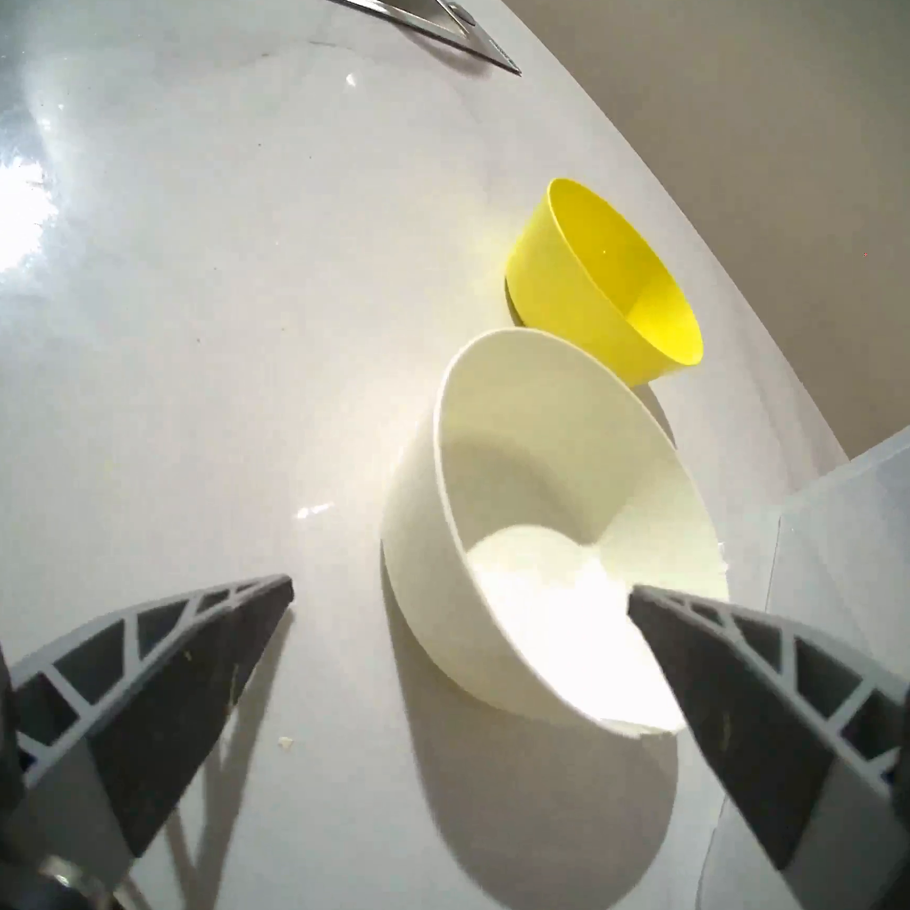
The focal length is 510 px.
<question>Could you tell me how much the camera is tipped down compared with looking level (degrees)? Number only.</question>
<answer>42</answer>
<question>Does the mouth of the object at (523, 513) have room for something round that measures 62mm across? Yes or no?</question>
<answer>Yes</answer>
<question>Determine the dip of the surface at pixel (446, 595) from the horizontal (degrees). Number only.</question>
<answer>76</answer>
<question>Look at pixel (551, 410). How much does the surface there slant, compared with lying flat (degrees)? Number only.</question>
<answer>72</answer>
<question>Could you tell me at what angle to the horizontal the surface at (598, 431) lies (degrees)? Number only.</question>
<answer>74</answer>
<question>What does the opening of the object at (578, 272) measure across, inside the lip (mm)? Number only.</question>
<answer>112</answer>
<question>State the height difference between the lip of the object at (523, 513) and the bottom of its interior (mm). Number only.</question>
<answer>44</answer>
